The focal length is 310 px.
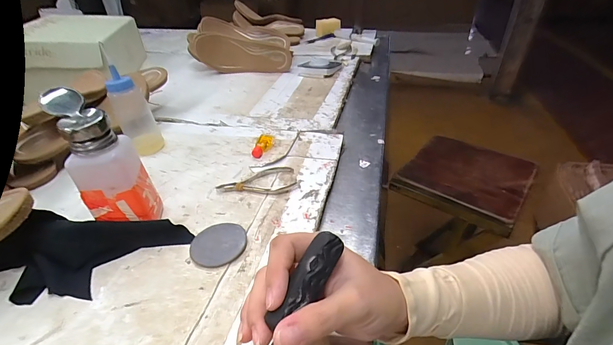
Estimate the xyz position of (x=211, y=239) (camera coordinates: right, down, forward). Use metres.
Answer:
(-0.102, 0.072, 0.335)

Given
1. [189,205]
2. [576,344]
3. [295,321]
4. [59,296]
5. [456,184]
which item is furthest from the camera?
[456,184]

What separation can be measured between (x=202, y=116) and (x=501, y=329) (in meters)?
0.547

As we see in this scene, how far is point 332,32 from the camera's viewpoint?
1028 mm

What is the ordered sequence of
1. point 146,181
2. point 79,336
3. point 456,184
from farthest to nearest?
point 456,184
point 146,181
point 79,336

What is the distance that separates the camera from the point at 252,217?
0.363m

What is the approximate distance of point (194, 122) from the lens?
1.865 feet

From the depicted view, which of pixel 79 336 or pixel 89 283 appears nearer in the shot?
pixel 79 336

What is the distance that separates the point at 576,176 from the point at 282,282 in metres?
1.472

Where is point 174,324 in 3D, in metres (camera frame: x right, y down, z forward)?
(-0.112, 0.129, 0.263)

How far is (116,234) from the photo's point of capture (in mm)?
323

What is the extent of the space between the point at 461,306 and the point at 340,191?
0.668 ft

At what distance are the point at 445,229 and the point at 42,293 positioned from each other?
1206 millimetres

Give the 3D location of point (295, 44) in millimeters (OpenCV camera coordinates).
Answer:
(-35, -392, 955)

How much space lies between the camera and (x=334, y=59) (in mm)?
828

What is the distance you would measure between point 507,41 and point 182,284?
2772mm

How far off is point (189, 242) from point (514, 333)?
1.067ft

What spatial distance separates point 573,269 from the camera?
0.848 ft

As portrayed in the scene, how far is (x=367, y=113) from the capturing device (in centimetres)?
62.0

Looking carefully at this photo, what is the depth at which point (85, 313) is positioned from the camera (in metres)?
0.276

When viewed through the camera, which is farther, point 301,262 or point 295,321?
point 301,262

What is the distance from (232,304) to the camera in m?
0.276

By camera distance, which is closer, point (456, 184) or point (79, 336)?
point (79, 336)
